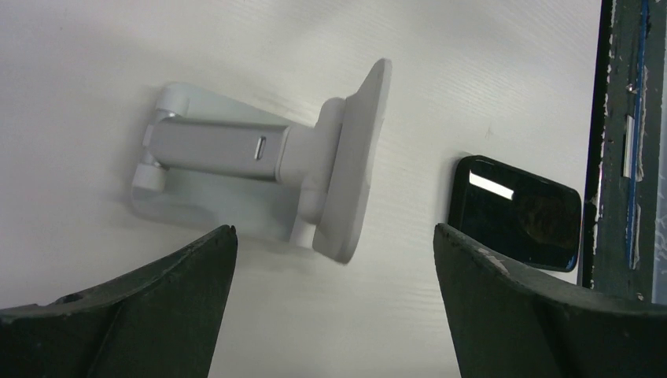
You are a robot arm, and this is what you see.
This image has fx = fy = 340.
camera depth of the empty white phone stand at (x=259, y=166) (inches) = 4.7
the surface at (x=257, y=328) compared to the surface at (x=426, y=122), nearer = surface at (x=257, y=328)
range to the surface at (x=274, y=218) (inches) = 7.3
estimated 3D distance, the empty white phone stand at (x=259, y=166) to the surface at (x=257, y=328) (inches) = 4.1
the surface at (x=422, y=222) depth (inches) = 9.3
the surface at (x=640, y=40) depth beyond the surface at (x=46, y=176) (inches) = 9.7
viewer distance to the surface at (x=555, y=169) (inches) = 12.2
